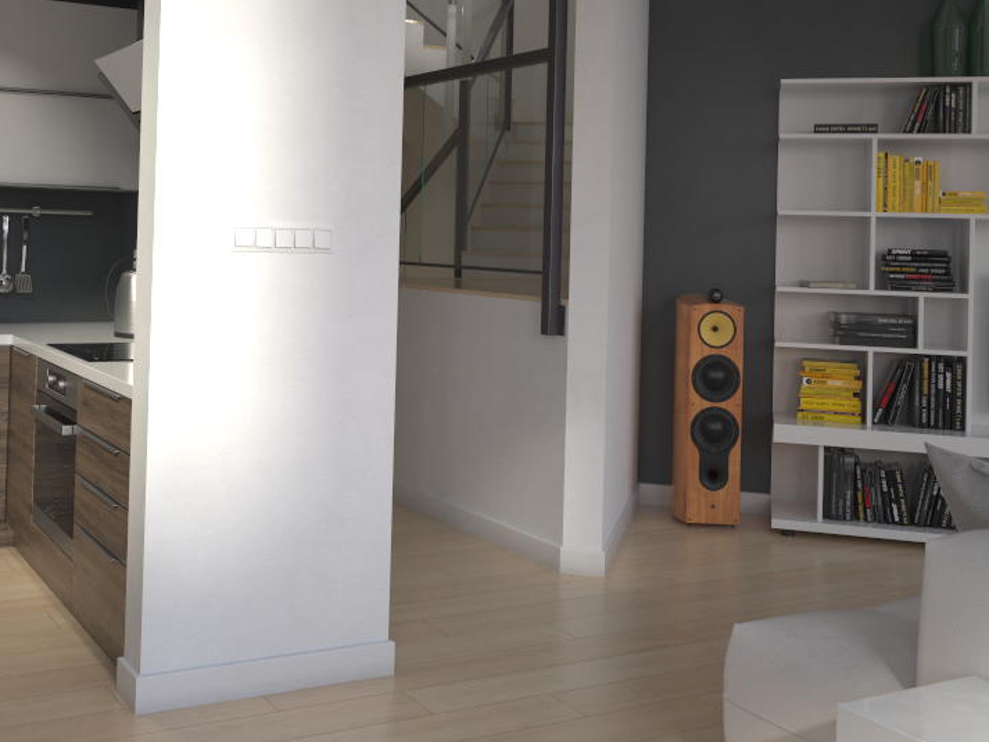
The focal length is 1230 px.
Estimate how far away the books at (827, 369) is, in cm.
568.5
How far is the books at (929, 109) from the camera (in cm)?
555.9
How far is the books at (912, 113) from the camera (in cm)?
558.4
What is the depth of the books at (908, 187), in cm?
558.8
